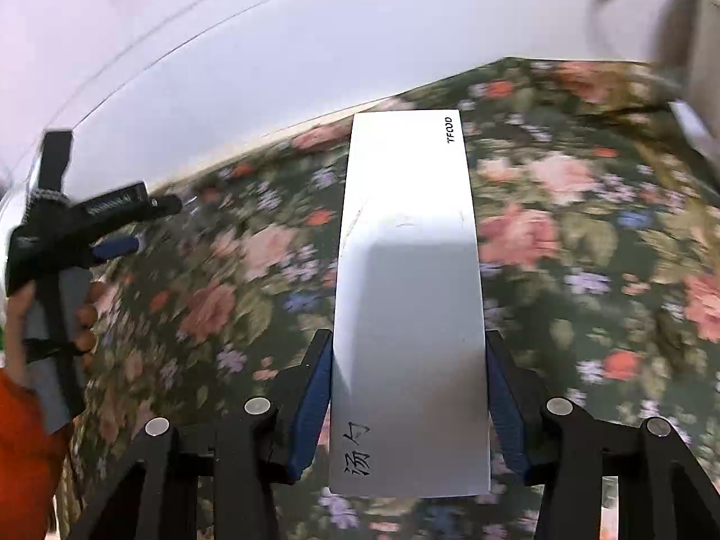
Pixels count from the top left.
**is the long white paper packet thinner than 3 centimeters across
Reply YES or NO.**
NO

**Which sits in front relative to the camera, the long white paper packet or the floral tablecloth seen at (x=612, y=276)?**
The long white paper packet, by the look of it.

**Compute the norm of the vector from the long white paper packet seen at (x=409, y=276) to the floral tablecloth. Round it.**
That's roughly 16 centimeters.

